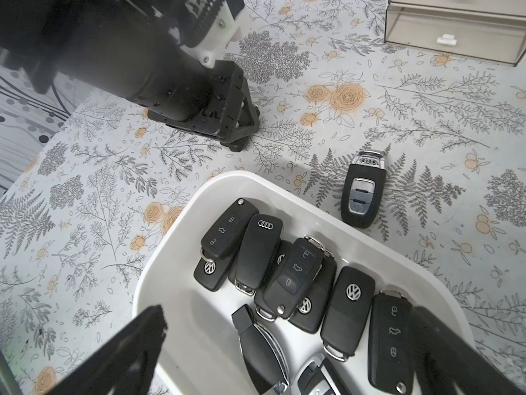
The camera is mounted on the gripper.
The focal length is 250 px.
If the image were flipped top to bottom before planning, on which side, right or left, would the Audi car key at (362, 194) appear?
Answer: Right.
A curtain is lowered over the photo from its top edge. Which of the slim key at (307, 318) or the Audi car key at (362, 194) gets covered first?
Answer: The Audi car key.
